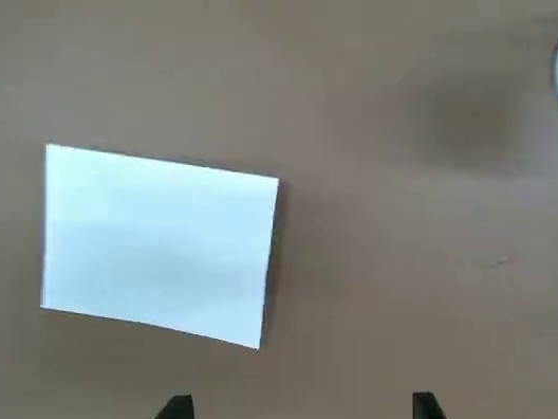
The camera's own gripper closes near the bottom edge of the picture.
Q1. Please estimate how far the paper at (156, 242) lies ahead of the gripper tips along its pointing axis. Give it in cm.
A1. 35 centimetres or so.

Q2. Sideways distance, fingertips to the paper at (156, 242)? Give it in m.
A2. Maybe 0.20 metres left.

